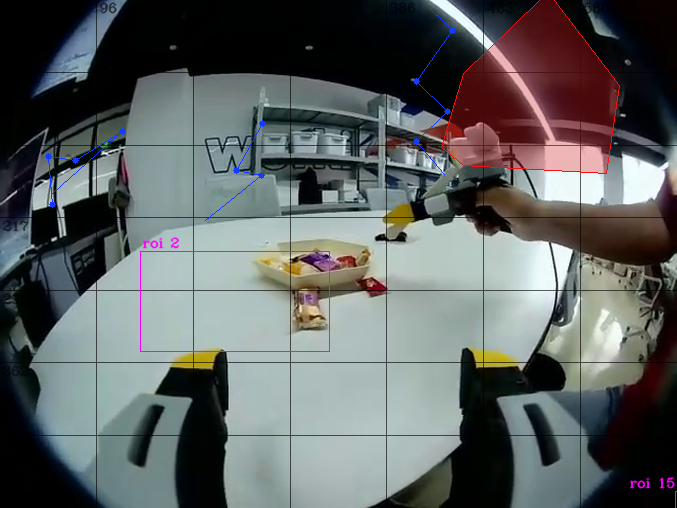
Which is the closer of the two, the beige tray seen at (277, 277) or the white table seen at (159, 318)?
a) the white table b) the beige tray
a)
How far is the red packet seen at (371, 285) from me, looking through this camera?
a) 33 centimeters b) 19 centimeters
a)
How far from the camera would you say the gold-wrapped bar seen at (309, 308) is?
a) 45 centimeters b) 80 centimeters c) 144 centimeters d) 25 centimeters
d)
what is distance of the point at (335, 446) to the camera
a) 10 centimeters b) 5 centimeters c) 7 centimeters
a)
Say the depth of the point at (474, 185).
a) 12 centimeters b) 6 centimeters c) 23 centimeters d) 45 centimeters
c)
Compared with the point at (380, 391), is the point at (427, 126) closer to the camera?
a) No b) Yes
a)
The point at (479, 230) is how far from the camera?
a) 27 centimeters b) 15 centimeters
a)
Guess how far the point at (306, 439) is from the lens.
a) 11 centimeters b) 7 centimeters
a)
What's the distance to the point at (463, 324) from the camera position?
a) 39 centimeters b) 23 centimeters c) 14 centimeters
b)
